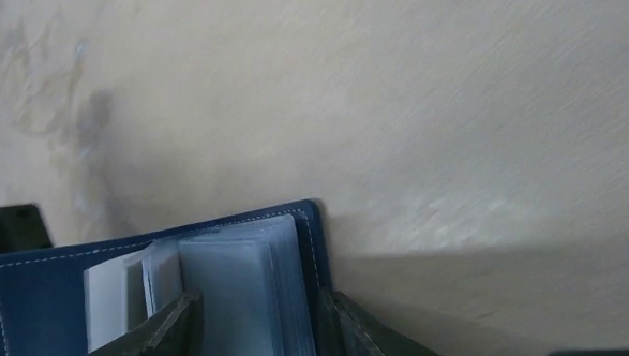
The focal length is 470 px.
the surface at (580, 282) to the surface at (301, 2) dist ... 0.12m
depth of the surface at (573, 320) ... 0.11m
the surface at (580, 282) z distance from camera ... 0.11m
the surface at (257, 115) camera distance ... 0.18m
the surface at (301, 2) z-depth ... 0.16m
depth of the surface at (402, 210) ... 0.14m
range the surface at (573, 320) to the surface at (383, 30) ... 0.09m
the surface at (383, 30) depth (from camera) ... 0.14m
